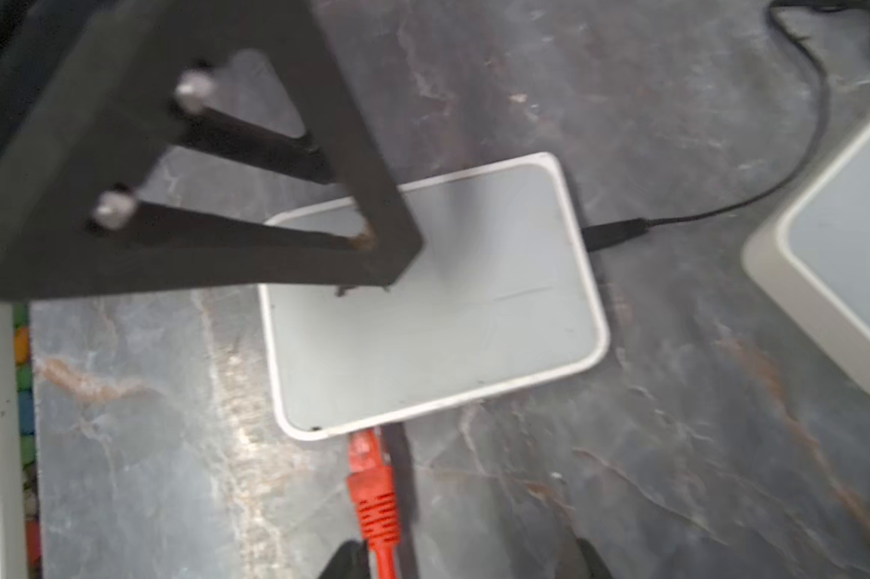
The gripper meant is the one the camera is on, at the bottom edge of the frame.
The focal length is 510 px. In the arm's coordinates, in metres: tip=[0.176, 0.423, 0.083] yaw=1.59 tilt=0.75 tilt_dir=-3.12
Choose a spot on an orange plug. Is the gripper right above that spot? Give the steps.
Orange plug: pixel (370, 470)
Going straight down, the gripper lands at: (458, 513)
Error right in the picture: about -0.026 m
Error up in the picture: about 0.013 m
Picture right, in the arm's axes = (cos(yaw), sin(yaw)) = (cos(1.59), sin(1.59)) = (-0.019, 1.000)
Picture up, in the arm's axes = (-sin(yaw), cos(yaw)) = (-1.000, -0.019)
Move = error right * picture right + error up * picture up = -0.026 * (-0.019, 1.000) + 0.013 * (-1.000, -0.019) = (-0.013, -0.026) m
New position = tip + move = (0.176, 0.423) + (-0.013, -0.026) = (0.163, 0.397) m
Length of the move = sqrt((-0.013)^2 + (-0.026)^2) = 0.029 m
Lined up (within 0.02 m)? 0.029 >= 0.02, so no
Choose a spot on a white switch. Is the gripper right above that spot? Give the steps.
White switch: pixel (438, 314)
Going straight down, the gripper lands at: (458, 513)
Error right in the picture: about -0.006 m
Error up in the picture: about 0.057 m
Picture right, in the arm's axes = (cos(yaw), sin(yaw)) = (cos(1.59), sin(1.59)) = (-0.019, 1.000)
Picture up, in the arm's axes = (-sin(yaw), cos(yaw)) = (-1.000, -0.019)
Move = error right * picture right + error up * picture up = -0.006 * (-0.019, 1.000) + 0.057 * (-1.000, -0.019) = (-0.057, -0.007) m
New position = tip + move = (0.176, 0.423) + (-0.057, -0.007) = (0.119, 0.416) m
Length of the move = sqrt((-0.057)^2 + (-0.007)^2) = 0.057 m
Lined up (within 0.02 m)? 0.057 >= 0.02, so no
